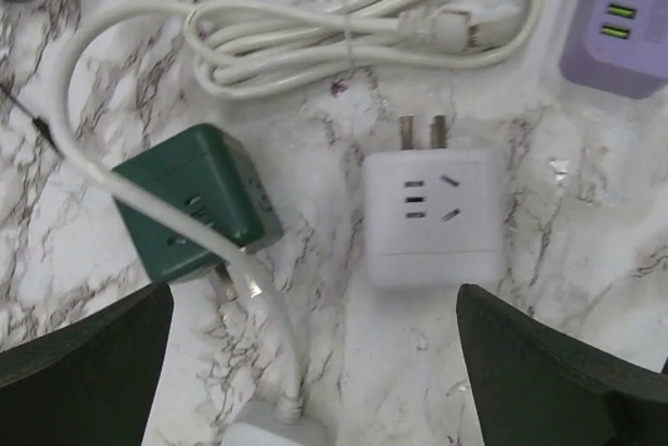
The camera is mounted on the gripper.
If someone looked at this image through the back of the sheet, on which side of the purple power strip would they see the white cube-shaped socket adapter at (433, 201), right or left?
right

If this image were displayed mirrored, would the purple power strip show up on the right or left half?
left

Is the gripper's left side, from the camera's view, the side facing the white cube-shaped socket adapter?
no

